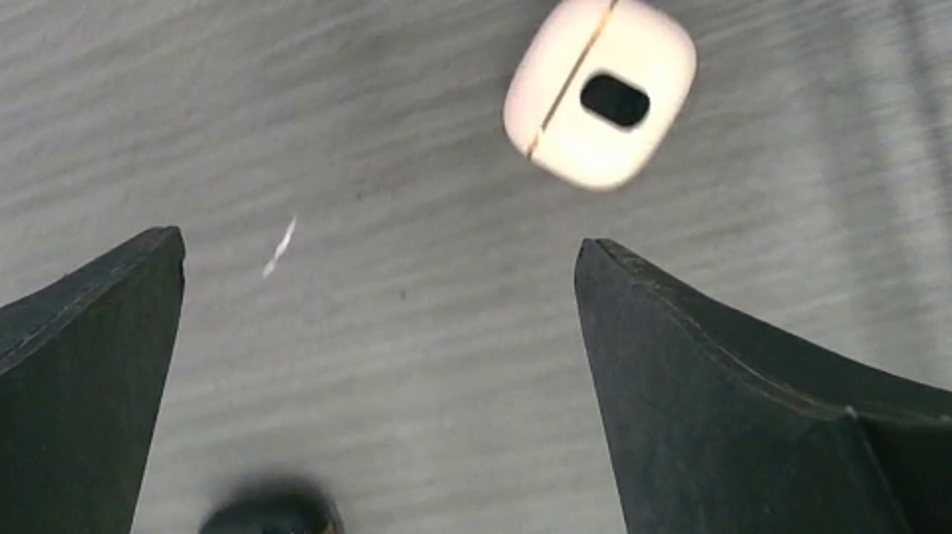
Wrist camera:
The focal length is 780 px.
Query: How distant is the cream-white charging case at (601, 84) from the gripper fingertips? (Unit: millimetres) Digits only.
Result: 94
